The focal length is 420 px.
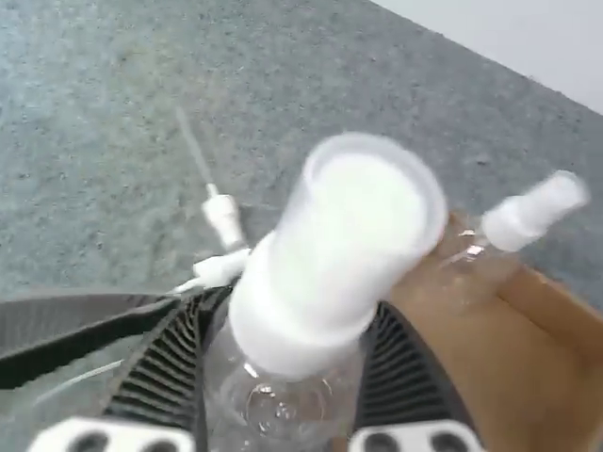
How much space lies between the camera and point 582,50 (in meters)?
0.452

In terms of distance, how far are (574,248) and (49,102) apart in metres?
0.496

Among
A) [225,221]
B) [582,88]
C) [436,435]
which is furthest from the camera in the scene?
[582,88]

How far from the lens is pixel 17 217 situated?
1.101 ft

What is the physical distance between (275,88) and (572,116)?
302mm

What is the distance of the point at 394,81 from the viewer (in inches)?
17.17

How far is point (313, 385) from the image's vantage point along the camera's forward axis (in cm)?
11.3

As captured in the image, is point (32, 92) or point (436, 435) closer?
point (436, 435)

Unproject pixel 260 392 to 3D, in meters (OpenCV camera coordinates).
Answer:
(-0.013, 0.044, 0.112)

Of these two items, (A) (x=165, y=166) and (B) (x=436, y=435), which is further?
(A) (x=165, y=166)

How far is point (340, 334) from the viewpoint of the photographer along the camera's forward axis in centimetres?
9.8

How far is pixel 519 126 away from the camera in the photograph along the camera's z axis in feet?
1.388

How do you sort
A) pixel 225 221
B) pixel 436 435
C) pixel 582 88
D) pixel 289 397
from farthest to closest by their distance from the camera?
pixel 582 88 → pixel 225 221 → pixel 289 397 → pixel 436 435

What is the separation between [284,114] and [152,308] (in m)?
0.256

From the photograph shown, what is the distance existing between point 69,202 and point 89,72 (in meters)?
0.140

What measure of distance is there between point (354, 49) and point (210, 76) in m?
0.151

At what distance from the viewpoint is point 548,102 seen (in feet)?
1.448

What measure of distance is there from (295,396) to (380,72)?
0.390m

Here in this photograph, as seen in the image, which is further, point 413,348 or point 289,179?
point 289,179

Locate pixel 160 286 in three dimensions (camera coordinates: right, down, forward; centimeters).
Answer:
(-11.0, 4.4, 31.2)

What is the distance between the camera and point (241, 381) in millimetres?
112

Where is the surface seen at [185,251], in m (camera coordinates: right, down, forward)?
(-0.095, 0.019, 0.324)

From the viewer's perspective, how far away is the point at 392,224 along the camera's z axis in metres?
0.075
